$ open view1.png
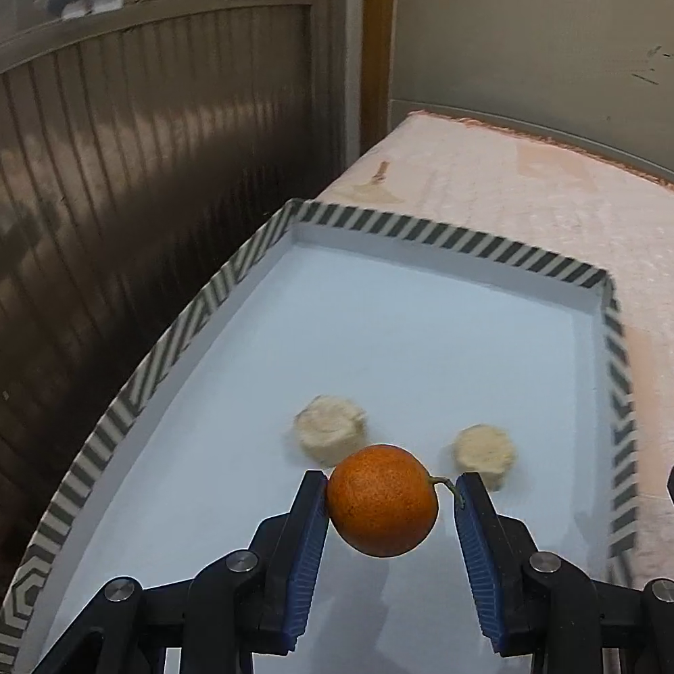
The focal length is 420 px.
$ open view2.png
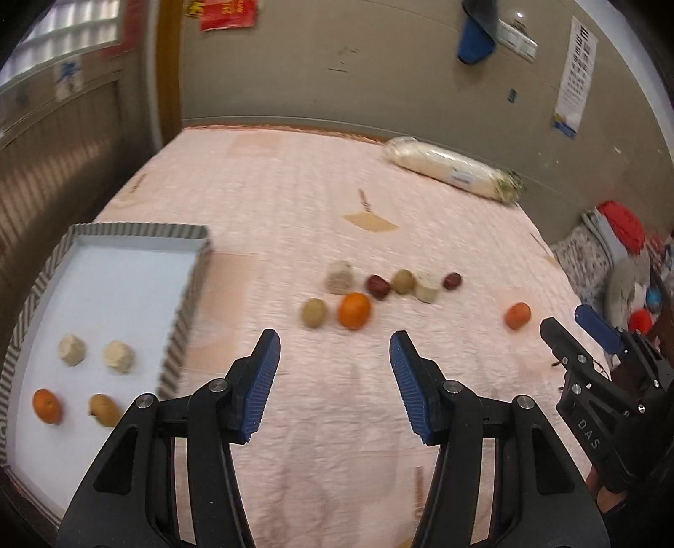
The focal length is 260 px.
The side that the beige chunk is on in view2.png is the left.
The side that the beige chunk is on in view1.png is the right.
